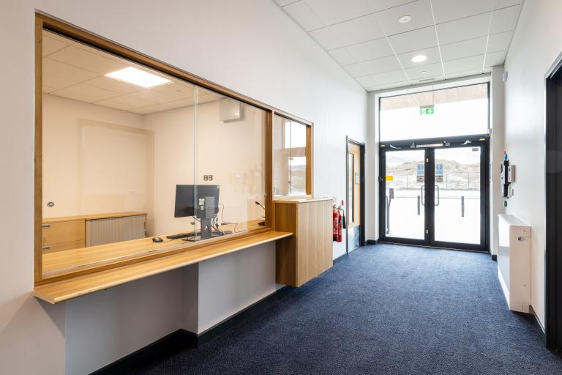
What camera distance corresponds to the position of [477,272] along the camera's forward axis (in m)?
4.39

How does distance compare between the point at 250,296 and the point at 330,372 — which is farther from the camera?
the point at 250,296

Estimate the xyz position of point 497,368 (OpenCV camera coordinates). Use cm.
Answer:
(151, 126, 210)

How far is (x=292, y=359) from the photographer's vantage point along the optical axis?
2.19m

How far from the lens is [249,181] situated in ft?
10.9

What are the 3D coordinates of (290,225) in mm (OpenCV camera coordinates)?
(98, 404, 3236)

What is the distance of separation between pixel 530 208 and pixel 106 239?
371cm

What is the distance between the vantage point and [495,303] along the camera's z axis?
10.6 feet

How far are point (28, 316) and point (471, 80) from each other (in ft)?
22.4

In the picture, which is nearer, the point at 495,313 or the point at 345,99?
the point at 495,313

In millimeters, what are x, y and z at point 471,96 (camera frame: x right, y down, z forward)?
(3643, -1741, 5766)

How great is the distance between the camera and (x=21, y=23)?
1.45 m

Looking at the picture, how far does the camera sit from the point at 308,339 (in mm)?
2482

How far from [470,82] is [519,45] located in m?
2.25

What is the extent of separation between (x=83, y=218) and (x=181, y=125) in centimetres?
137

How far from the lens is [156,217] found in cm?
268

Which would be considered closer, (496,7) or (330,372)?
(330,372)

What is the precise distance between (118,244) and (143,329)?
2.14 feet

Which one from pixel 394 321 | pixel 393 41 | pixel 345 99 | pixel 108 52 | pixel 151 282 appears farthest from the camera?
pixel 345 99

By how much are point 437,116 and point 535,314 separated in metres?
4.27

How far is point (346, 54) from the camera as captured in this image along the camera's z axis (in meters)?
4.60

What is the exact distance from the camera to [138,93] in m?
2.49

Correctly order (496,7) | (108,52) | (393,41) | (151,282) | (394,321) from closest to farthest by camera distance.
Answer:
(108,52) → (151,282) → (394,321) → (496,7) → (393,41)
